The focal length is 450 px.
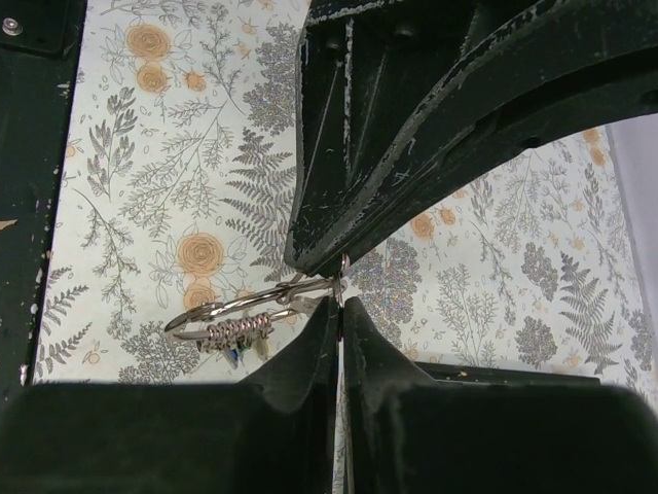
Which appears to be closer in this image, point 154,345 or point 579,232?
point 154,345

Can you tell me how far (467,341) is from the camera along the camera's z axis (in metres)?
0.474

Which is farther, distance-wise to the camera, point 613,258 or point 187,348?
point 613,258

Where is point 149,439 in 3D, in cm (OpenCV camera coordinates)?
(-1.3, 1.4, 3.1)

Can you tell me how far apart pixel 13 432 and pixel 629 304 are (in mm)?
704

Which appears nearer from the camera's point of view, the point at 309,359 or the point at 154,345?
the point at 309,359

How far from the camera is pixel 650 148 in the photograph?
64.0cm

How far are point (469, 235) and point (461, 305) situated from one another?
85 millimetres

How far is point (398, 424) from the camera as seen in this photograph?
32mm

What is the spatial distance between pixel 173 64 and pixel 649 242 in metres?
0.672

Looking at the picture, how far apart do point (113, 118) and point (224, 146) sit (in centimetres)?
9.8

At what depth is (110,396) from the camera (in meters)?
0.034

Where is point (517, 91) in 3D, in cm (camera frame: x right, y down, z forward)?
(4.4, -3.6, 10.2)

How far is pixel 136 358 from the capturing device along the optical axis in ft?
1.170

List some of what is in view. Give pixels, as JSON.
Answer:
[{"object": "keyring", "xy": [231, 330]}]

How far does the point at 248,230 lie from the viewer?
419mm

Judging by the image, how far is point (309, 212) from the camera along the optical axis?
148 mm

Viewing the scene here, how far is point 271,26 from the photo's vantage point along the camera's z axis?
19.32 inches
